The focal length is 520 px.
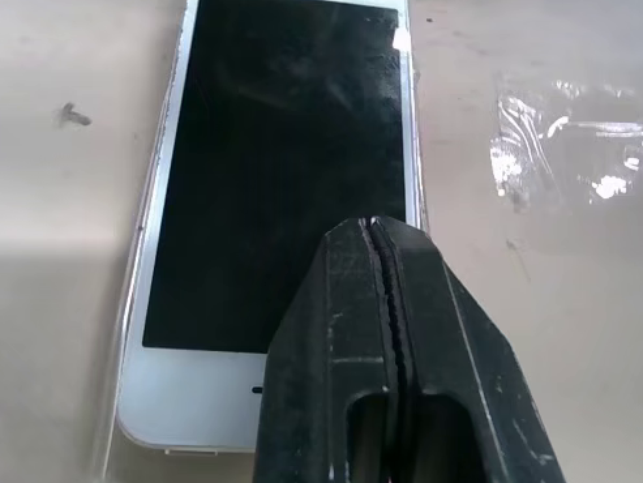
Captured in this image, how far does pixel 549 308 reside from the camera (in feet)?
0.363

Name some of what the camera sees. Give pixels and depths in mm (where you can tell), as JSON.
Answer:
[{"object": "clear plastic phone case", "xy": [120, 477]}, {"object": "white smartphone", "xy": [278, 162], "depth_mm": 110}]

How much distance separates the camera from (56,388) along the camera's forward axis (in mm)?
94

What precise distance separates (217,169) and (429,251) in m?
0.050

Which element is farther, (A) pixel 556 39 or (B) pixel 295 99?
(A) pixel 556 39

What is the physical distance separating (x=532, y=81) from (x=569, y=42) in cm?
2.3

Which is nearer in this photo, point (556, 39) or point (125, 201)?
point (125, 201)

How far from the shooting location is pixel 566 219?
0.123m

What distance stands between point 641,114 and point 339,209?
0.320ft

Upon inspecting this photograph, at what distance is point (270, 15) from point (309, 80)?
2.1cm

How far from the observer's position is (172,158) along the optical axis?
10.6 centimetres

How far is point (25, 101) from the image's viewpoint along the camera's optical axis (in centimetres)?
11.8

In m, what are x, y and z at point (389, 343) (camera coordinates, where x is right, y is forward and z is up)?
(0.008, 0.063, -0.012)

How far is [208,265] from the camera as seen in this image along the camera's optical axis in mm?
98

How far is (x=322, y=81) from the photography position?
120mm

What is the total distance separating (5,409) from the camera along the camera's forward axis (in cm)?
9.1

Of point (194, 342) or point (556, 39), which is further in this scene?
point (556, 39)

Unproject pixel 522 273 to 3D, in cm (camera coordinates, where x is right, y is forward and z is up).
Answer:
(4.5, 11.4, -0.7)
